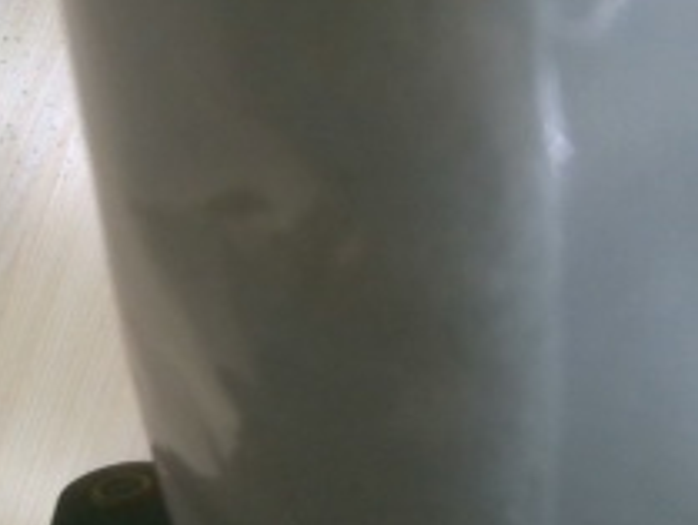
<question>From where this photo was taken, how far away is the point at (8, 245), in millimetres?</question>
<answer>Around 304 millimetres.</answer>
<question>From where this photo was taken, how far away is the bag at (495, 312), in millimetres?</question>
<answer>Around 51 millimetres.</answer>
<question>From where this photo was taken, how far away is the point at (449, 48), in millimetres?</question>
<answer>Around 49 millimetres.</answer>
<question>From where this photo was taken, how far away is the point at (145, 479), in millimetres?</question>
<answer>Around 80 millimetres.</answer>
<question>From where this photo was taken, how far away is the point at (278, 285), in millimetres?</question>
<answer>Around 55 millimetres.</answer>
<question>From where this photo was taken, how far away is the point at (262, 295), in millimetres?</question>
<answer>Around 56 millimetres.</answer>
